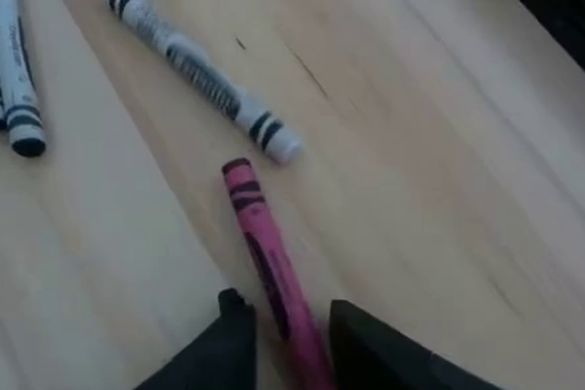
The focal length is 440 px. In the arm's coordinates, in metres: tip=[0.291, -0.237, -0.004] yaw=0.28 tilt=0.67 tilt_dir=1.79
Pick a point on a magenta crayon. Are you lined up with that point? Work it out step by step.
Magenta crayon: at (294, 318)
Spot straight below the gripper: (298, 317)
Gap right in the image ≈ -0.002 m
Gap up in the image ≈ 0.000 m
Image right, in the arm's axes = (cos(yaw), sin(yaw)) = (cos(0.28), sin(0.28)) = (0.961, 0.276)
Image up, in the arm's axes = (-sin(yaw), cos(yaw)) = (-0.276, 0.961)
Move = gap right × image right + gap up × image up = -0.002 × (0.961, 0.276) + 0.000 × (-0.276, 0.961) = (-0.002, -0.001) m
Goal = tip + move = (0.291, -0.237) + (-0.002, -0.001) = (0.289, -0.238) m
Distance to move = √((-0.002)² + (-0.001)²) = 0.002 m
Lined up (within 0.02 m)? 0.002 < 0.02, so yes
